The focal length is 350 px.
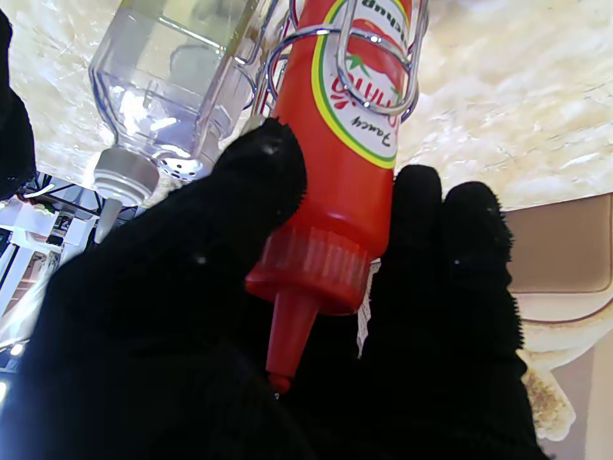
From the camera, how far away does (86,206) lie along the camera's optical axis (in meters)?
1.035

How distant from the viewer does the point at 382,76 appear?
110 millimetres

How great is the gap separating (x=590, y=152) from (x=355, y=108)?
23.5 centimetres

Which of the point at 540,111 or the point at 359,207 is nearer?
the point at 359,207

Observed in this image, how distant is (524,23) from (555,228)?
0.686 feet

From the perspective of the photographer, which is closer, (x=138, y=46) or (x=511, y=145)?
(x=138, y=46)

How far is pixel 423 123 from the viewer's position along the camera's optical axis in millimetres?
254

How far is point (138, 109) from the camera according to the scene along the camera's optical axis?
0.123 m

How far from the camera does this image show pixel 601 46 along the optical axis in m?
0.171

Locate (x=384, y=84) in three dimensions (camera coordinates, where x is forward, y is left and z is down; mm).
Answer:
(110, -24, -46)

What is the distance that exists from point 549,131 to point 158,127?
9.63 inches

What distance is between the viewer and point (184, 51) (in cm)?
12.7

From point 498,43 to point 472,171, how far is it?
0.435 ft

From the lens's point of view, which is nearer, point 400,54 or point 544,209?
point 400,54

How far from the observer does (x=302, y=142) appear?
99mm

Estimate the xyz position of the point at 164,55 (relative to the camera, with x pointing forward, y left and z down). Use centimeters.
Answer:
(12.5, 5.1, -6.2)

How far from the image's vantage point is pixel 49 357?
5.2 cm

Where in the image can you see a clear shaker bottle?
(156, 96)
